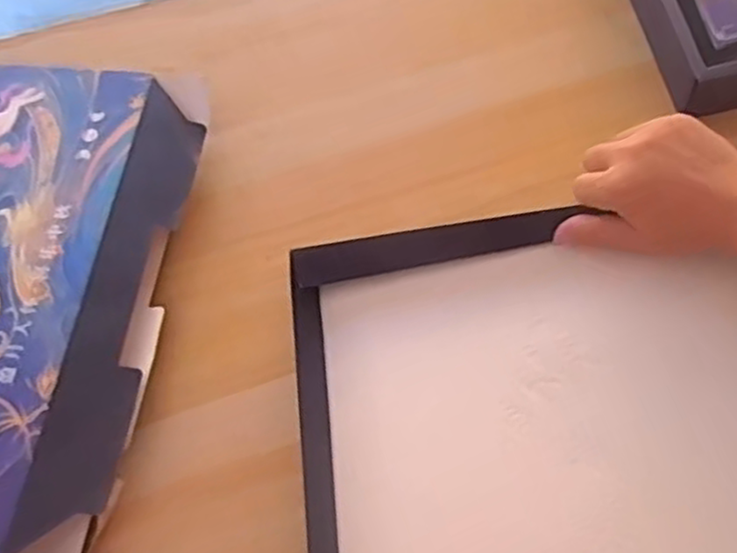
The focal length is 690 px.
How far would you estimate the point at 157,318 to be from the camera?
1.710 feet

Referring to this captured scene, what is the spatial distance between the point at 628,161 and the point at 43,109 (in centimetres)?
42.3

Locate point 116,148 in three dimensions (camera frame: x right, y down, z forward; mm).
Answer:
(-168, -91, 556)

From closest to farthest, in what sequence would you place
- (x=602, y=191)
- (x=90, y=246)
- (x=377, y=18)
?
(x=602, y=191) → (x=90, y=246) → (x=377, y=18)

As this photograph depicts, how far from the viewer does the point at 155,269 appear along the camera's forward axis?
20.98 inches

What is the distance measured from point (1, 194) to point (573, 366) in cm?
41.2

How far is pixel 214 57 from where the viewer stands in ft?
1.95

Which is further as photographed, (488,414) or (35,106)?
(35,106)

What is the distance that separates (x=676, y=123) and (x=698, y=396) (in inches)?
7.27

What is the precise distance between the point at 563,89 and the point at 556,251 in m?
0.14

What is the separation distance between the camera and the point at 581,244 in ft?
1.55

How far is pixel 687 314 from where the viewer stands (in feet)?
1.45

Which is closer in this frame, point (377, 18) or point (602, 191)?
point (602, 191)

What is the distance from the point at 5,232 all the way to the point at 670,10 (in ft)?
1.62

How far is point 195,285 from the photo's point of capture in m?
0.53

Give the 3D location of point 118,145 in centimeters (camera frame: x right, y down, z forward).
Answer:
(-16.7, -9.4, 55.7)

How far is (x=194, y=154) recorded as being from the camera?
559mm

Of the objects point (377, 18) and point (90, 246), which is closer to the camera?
point (90, 246)

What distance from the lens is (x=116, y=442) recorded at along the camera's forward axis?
488mm

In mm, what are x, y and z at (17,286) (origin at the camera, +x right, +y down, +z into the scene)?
(-216, 7, 524)

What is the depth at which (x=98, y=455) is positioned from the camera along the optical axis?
1.591 ft

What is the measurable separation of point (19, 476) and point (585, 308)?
36.5cm

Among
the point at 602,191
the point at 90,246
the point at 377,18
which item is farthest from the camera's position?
the point at 377,18
